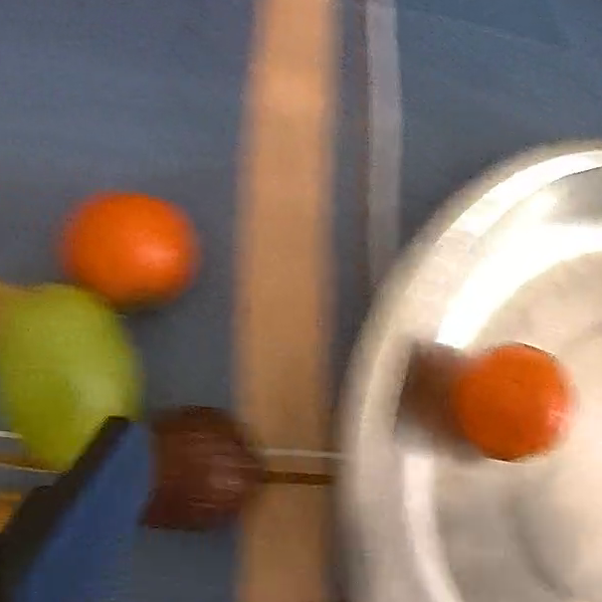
Question: What's the distance from my viewpoint to the steel bowl seen at (511, 599)?
Answer: 172 millimeters.

Question: What's the minimum gripper opening that fits around the orange seen at (511, 392)?
Answer: 35 millimeters.

Question: Give me the direct distance from the orange seen at (511, 392) to the steel bowl seen at (511, 599).
Answer: 73 millimeters.

